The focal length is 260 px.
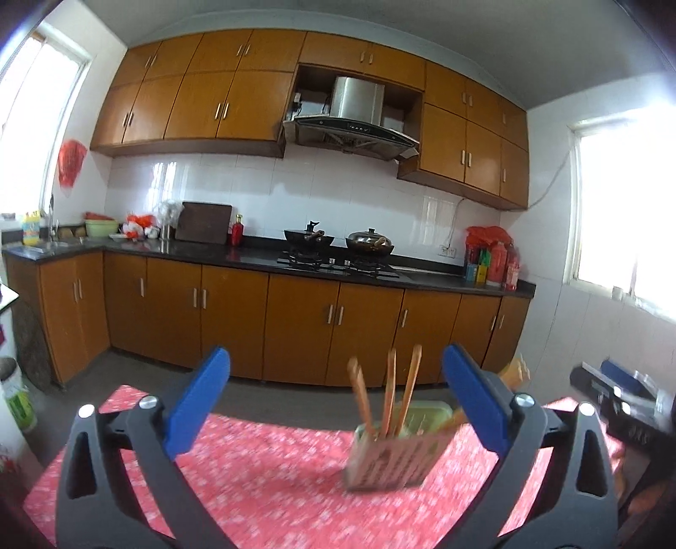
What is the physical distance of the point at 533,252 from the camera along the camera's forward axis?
166.1cm

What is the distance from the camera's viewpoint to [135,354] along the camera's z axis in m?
1.34

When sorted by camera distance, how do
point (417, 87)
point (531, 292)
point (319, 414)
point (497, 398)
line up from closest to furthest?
point (497, 398) → point (319, 414) → point (417, 87) → point (531, 292)

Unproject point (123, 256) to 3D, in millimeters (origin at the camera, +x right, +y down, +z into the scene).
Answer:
(-1292, -113, 1172)

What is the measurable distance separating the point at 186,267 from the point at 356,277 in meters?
0.94

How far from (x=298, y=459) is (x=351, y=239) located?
1389mm

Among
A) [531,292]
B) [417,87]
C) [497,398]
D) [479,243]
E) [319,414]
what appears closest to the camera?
[497,398]

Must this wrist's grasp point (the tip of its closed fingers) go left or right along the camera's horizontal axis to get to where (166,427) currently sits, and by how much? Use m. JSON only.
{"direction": "left", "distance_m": 0.052}

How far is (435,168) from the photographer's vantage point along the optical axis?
1.55 m

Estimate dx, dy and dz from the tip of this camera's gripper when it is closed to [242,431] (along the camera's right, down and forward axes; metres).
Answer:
(-0.166, 0.240, 0.247)

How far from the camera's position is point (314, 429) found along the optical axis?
1173mm

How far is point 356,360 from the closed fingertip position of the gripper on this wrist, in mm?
1454

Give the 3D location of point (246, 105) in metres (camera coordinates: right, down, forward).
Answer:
(-0.566, -1.071, 1.305)

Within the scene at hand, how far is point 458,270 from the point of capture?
2.08 meters

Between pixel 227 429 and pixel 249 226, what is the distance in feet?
5.36

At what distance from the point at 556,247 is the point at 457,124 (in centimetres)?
118.5

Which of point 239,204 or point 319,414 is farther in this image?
point 239,204

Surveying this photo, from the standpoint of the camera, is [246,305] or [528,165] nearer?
[246,305]

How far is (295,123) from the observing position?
132.5cm

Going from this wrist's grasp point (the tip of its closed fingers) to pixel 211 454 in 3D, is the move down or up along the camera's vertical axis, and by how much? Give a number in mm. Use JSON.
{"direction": "down", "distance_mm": 249}

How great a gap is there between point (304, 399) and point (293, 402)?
0.251 ft

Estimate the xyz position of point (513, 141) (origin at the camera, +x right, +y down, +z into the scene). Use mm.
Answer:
(1499, -1136, 1600)

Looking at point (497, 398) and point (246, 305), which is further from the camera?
point (246, 305)

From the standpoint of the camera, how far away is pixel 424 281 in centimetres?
158.7

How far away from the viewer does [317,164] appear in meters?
1.80

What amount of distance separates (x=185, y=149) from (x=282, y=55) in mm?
968

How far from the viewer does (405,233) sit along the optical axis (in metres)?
1.99
